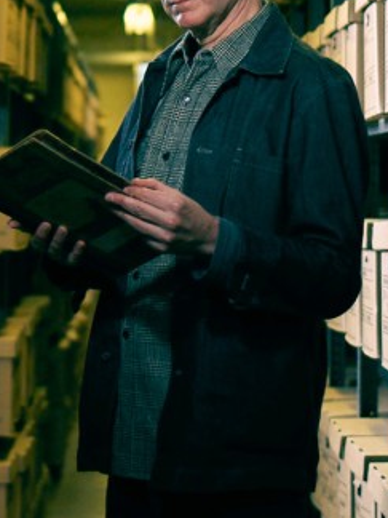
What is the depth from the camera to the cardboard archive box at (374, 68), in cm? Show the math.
Edge pixels: (372, 2), (372, 119)
Actual size across the view ≈ 34.5 cm
Size in the image = 119 − 2 = 117 px
Focal length ≈ 1010 px
Depth = focal length × actual size ÷ size in the image = 1010 × 34.5 ÷ 117 = 297.8 cm
